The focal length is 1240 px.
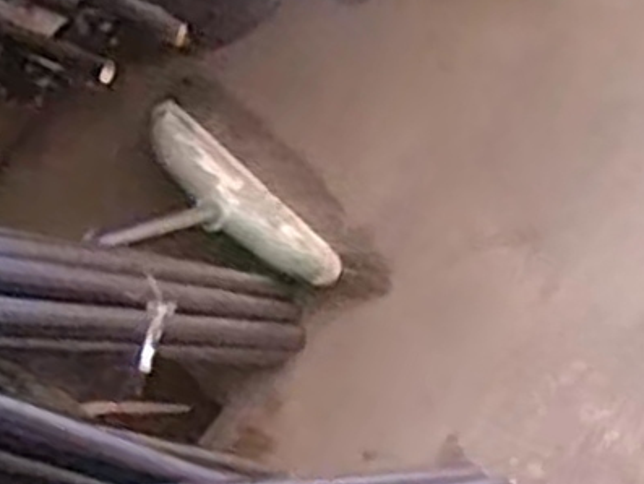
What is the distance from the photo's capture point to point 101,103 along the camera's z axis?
1.373 metres

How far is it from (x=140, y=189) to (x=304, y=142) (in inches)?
8.00

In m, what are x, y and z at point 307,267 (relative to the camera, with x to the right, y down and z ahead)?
(-0.015, 0.026, 1.256)

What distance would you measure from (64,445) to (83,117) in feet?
2.386

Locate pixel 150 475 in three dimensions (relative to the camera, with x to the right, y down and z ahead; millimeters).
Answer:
(-107, 145, 761)

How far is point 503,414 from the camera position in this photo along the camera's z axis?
4.182ft

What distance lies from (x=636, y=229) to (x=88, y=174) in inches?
23.99

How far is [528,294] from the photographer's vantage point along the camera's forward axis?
1.314m

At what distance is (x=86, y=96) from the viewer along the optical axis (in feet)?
4.465

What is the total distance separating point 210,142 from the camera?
1325mm

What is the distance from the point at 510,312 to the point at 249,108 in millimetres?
373

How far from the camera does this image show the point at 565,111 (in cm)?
137.4

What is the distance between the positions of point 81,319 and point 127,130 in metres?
0.595

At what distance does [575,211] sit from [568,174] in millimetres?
42

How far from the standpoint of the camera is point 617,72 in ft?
4.595

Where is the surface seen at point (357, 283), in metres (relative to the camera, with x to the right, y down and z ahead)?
(0.038, 0.045, 1.316)

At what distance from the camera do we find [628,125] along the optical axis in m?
1.378

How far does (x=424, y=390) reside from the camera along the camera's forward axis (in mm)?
1286
